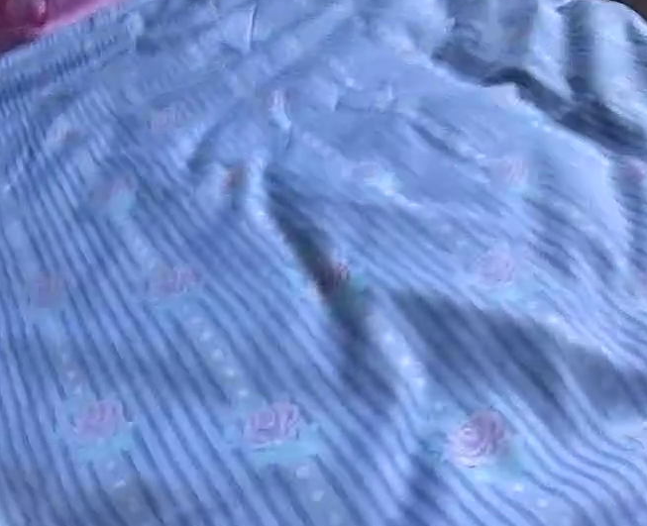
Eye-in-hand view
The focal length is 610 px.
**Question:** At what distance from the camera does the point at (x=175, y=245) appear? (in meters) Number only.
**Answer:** 0.262

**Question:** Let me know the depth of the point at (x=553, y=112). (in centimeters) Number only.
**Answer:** 29.9

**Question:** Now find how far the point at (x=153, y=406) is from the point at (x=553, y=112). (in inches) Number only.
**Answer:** 9.6

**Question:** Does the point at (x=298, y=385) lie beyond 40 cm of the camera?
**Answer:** no

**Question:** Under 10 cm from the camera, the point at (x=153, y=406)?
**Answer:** no

